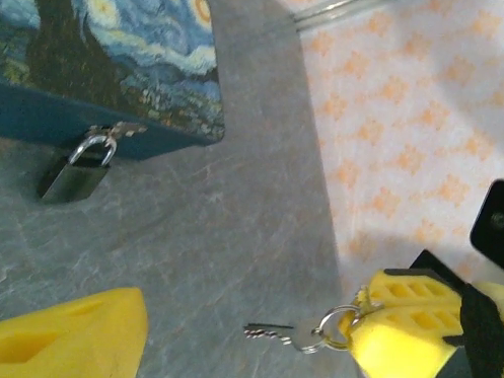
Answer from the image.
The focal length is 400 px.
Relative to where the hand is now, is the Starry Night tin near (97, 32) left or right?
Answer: Left.
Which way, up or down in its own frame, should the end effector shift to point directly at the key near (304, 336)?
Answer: Down.
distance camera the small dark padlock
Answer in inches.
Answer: ~9.3 inches.
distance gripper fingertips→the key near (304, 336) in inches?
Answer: ~3.3 inches.
